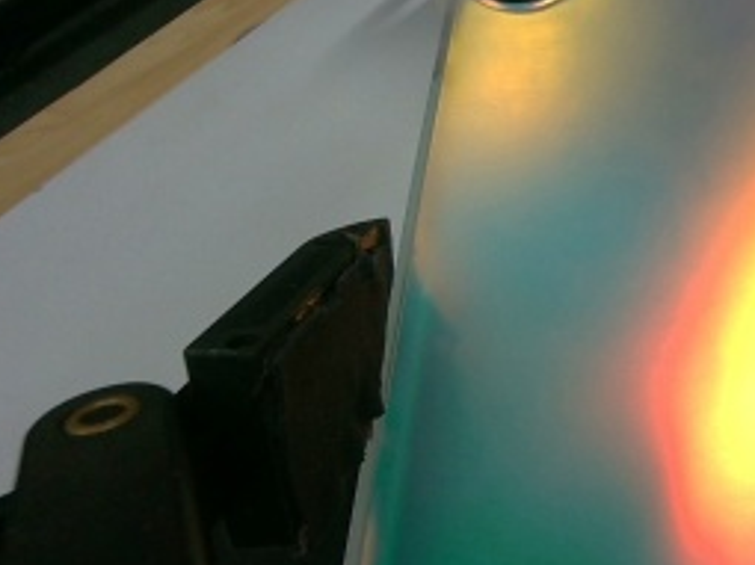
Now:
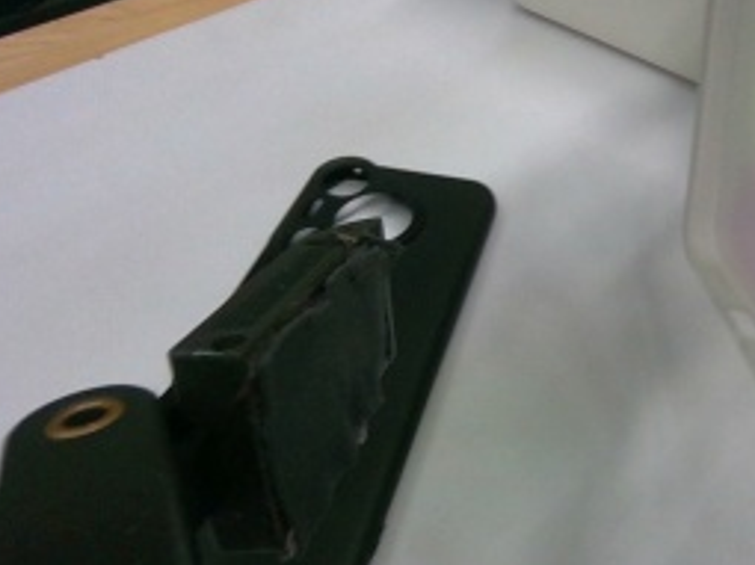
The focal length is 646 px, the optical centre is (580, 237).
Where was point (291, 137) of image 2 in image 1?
[239, 250]
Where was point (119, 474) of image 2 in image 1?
on the gripper
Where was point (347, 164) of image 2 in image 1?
hidden
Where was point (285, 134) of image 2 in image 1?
[232, 247]
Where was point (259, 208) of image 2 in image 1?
hidden
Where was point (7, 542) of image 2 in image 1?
on the gripper
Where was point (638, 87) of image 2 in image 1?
hidden
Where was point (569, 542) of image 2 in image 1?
out of view
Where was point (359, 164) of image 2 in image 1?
hidden
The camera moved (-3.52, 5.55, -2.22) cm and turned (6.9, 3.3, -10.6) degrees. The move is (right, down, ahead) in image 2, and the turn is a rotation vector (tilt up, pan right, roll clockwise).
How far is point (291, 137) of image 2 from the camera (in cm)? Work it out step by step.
Same point in image 1: (239, 250)
Lens distortion: small
Corrected for the turn = (239, 250) rotated by (-6.9, -3.3, 10.6) degrees = (185, 261)
Shift in y = 261 - 137 = 124 px
Pixels from centre = 261 - 237 = 24 px
Depth = (focal length * move down - pixels from centre * move ahead) / shift = (646 * 5.55 - 24 * (-2.22)) / 124 = (3585.3 - (-53.28)) / 124 = 3638.58 / 124 = 29.3 cm
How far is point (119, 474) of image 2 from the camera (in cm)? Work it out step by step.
Same point in image 1: it moves with the camera, so can't triangulate
Depth ~ 5.3 cm
